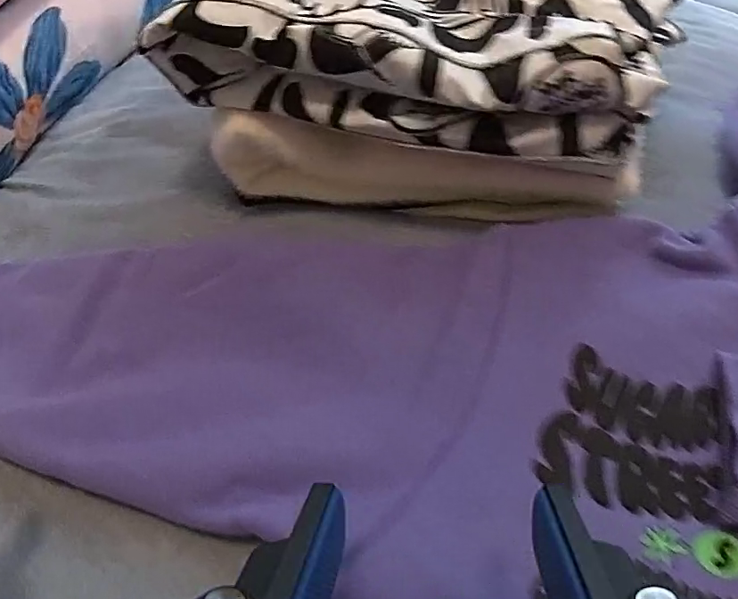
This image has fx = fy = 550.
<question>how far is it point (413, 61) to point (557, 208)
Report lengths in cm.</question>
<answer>About 13 cm</answer>
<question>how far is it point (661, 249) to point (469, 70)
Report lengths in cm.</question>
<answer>About 14 cm</answer>
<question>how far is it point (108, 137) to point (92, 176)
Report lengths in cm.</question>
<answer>About 7 cm</answer>
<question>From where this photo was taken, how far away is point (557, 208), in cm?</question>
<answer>About 31 cm</answer>
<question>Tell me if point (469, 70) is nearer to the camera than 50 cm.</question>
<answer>Yes</answer>
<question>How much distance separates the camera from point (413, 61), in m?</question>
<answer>About 0.25 m</answer>
